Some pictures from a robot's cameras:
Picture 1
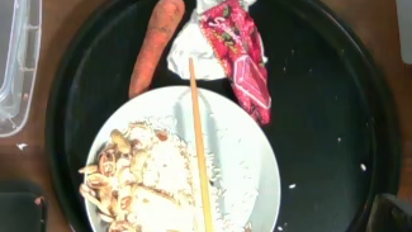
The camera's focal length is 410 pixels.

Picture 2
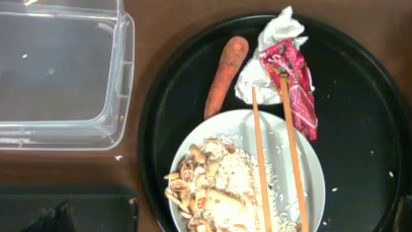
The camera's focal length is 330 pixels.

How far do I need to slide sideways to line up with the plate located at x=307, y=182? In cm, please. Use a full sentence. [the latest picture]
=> The TCP must translate sideways to align with the plate located at x=307, y=182, by 8.6 cm to the right.
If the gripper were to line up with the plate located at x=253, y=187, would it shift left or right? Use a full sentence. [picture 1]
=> With the gripper as reference, the plate located at x=253, y=187 sits to the right.
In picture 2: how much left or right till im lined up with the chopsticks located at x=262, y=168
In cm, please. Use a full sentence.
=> The horizontal offset in the image from the tool tip to the chopsticks located at x=262, y=168 is 3.0 cm to the right.
